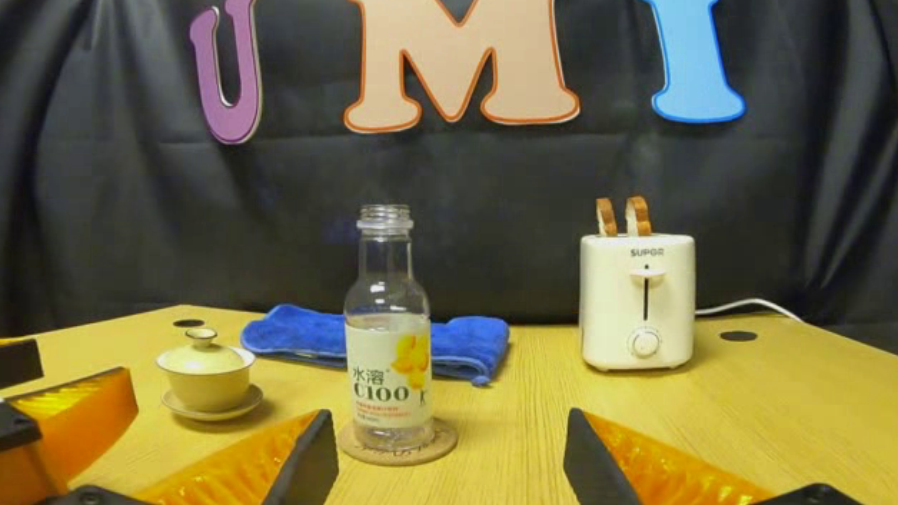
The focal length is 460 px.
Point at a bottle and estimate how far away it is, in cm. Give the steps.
Pixel: (383, 305)
Edge pixels: (346, 329), (429, 327)
Span in the image = √((429 − 346)² + (329 − 327)²) = 83 px
Physical span ≈ 5.8 cm
Distance = focal length × physical span ÷ span in the image = 460 × 5.8 ÷ 83 = 32.1 cm
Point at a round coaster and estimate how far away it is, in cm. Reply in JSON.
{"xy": [441, 444], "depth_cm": 32.1}
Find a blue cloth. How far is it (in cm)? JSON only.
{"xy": [295, 334], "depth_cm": 53.3}
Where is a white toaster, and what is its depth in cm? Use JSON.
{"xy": [638, 293], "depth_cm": 45.4}
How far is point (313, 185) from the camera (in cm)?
73.7
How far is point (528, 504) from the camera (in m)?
0.231
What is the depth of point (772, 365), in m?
0.420
